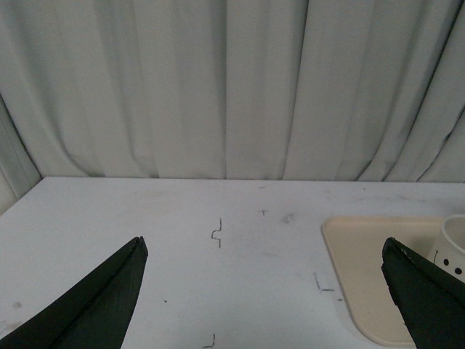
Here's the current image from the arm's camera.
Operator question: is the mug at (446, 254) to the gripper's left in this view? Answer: No
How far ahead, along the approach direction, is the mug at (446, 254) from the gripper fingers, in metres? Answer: Roughly 0.177 m
